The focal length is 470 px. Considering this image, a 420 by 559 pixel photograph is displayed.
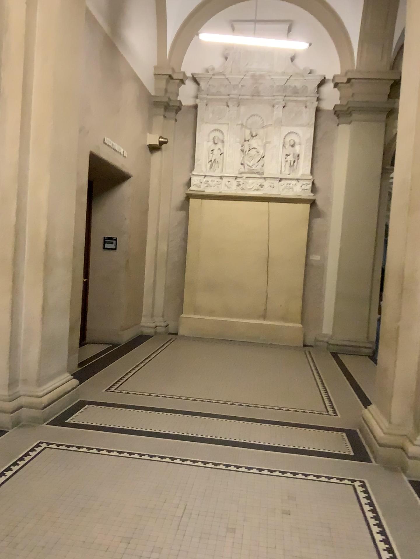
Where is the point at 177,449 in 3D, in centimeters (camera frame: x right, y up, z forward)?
(-26, -131, 355)

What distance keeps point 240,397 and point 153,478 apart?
6.09 ft

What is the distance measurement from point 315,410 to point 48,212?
3.10m

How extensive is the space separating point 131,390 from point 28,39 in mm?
3343

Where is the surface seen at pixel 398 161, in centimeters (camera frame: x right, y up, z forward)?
(155, 96, 387)

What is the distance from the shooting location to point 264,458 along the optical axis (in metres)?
3.49

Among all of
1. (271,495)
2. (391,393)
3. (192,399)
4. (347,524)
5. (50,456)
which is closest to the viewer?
(347,524)

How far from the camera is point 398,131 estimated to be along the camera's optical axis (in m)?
3.92

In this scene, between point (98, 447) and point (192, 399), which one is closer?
point (98, 447)

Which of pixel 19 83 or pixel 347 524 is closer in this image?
pixel 347 524

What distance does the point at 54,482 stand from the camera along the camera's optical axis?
9.62ft

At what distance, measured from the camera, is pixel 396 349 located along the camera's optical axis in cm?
364

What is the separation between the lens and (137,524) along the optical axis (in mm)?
2561

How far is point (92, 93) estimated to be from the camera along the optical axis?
4.67 meters

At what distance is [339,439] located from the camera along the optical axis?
3965 millimetres

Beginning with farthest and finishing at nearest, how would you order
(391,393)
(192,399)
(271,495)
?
(192,399)
(391,393)
(271,495)

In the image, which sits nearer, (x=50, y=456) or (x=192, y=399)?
(x=50, y=456)

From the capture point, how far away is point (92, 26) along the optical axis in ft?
15.3

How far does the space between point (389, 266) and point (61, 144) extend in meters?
3.01

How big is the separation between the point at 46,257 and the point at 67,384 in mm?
1301

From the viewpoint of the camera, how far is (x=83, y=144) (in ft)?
14.8

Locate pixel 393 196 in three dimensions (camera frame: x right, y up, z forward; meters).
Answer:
(1.54, 0.69, 3.94)

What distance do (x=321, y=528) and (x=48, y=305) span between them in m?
2.82
